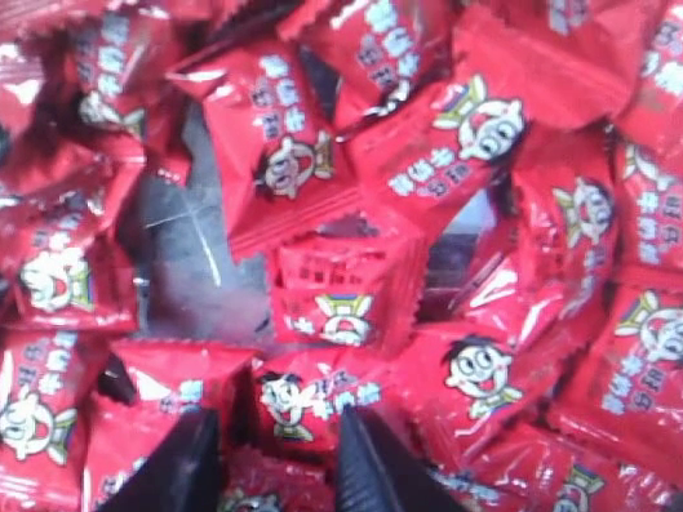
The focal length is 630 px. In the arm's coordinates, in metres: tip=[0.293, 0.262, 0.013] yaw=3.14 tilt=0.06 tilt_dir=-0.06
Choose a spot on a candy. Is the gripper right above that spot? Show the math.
Candy: at (302, 400)
Spot straight below the gripper: (283, 413)
Offset right in the image ≈ 0.004 m
Offset up in the image ≈ 0.003 m
Image right, in the arm's axes = (cos(yaw), sin(yaw)) = (cos(3.14), sin(3.14)) = (-1.000, 0.002)
Image up, in the arm's axes = (-sin(yaw), cos(yaw)) = (-0.002, -1.000)
Move = offset right × image right + offset up × image up = 0.004 × (-1.000, 0.002) + 0.003 × (-0.002, -1.000) = (-0.004, -0.003) m
Target = tip + move = (0.293, 0.262) + (-0.004, -0.003) = (0.289, 0.259) m
Distance to move = √((-0.004)² + (-0.003)²) = 0.005 m
Lined up (within 0.02 m)? 0.005 < 0.02, so yes
